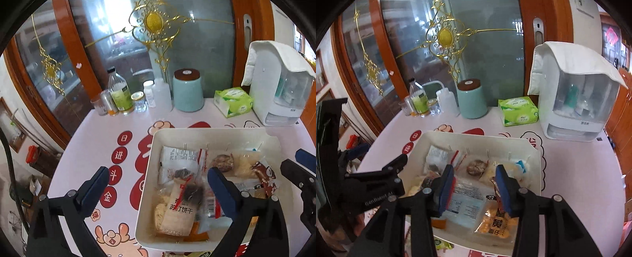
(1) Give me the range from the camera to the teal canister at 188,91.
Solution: 14.3 in.
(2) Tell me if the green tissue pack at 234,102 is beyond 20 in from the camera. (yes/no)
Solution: No.
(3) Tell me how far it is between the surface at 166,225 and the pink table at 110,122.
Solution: 16.7 in.
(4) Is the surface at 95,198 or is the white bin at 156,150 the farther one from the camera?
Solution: The white bin at 156,150.
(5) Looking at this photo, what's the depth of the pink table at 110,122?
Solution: 18.7 in.
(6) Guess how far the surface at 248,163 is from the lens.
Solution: 8.2 in.
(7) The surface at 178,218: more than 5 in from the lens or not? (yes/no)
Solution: Yes.
